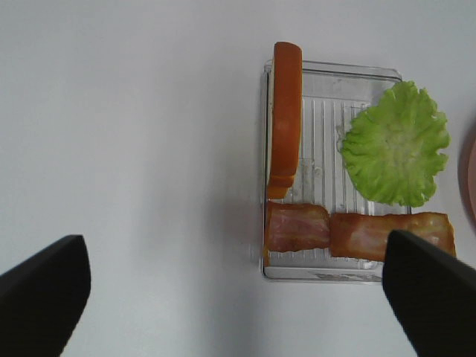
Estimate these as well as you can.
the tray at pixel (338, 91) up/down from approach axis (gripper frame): up 6 mm
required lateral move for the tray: right
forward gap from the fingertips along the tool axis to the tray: 280 mm
